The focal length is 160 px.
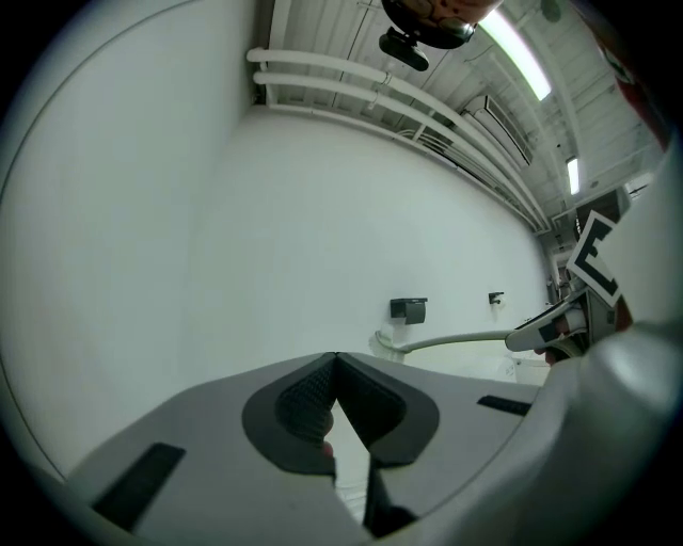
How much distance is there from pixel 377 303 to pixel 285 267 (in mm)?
497

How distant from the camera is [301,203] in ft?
2.728

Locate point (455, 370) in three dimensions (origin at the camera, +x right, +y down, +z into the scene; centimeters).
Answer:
(79.9, 68.1, 87.4)

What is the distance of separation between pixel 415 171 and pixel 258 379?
1.686 metres

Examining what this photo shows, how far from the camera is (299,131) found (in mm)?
966

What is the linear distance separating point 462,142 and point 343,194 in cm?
151.6

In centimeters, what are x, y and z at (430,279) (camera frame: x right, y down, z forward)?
(59.2, 4.7, 97.0)

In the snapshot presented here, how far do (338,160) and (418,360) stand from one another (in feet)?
4.570

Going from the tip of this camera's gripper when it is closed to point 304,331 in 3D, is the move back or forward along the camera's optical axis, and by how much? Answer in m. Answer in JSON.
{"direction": "forward", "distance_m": 0.583}

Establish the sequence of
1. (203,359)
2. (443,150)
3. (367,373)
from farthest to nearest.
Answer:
(443,150)
(203,359)
(367,373)

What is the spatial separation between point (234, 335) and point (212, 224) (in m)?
0.552

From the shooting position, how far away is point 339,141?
105.2 cm

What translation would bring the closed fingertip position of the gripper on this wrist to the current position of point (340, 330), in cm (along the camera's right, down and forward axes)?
(-0.3, 21.9, 62.9)

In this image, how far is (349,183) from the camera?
960 mm

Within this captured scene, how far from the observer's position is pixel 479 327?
103.6 centimetres

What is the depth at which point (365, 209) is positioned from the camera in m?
0.944

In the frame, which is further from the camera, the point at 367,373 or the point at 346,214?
the point at 346,214

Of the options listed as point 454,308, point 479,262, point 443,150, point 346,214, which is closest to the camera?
point 346,214

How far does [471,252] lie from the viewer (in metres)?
1.203

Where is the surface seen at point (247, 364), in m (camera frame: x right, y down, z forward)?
(-0.403, 0.398, 0.588)

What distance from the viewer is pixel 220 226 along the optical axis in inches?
26.77

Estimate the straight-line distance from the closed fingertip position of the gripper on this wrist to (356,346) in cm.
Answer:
70.5

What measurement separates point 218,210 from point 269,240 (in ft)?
1.108

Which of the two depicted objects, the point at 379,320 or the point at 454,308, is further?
the point at 454,308

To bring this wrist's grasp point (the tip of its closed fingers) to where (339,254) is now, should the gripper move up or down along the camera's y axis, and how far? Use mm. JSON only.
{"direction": "up", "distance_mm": 149}

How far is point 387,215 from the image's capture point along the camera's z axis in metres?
0.985

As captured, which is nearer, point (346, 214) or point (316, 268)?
point (316, 268)
